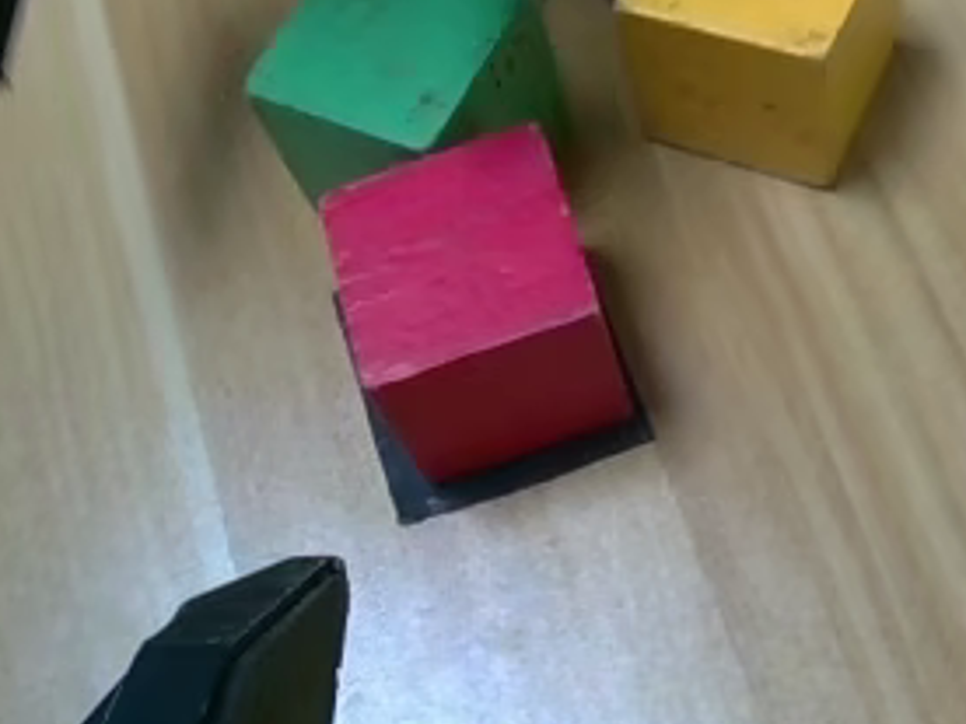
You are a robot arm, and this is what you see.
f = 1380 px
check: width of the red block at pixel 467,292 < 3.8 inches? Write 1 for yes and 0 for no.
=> 1
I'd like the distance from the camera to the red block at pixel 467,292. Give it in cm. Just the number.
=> 22.1
